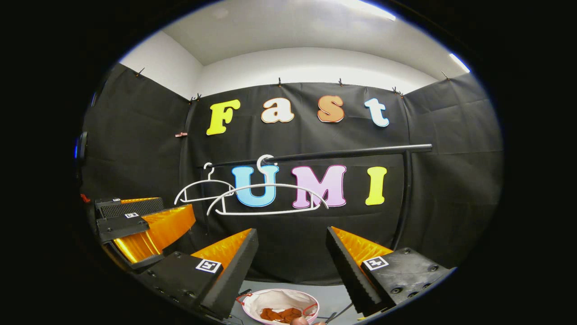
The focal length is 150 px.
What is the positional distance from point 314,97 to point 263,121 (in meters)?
0.465

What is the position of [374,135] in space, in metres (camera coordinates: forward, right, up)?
(0.984, 0.680, 0.279)

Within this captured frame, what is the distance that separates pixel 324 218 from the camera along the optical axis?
931mm

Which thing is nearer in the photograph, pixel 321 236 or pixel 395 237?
pixel 395 237

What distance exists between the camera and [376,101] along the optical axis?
1.012 meters

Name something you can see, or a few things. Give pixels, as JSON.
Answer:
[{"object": "hangers", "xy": [266, 198]}, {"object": "rust-coloured clothes", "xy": [280, 317]}]

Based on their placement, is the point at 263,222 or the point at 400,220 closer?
the point at 400,220

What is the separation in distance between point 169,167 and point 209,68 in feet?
4.442

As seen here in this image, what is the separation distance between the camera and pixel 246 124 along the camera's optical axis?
1008 millimetres

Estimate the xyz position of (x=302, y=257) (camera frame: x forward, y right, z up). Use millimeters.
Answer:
(904, 98, -795)

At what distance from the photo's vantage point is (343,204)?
36.88 inches

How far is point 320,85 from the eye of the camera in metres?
1.052

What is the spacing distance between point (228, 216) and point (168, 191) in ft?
1.700

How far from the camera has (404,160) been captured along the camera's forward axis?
23.5 cm

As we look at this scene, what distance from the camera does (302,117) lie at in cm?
101.5

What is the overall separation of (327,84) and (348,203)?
1.131m

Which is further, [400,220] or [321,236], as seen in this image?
[321,236]

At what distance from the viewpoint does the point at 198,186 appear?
961 millimetres
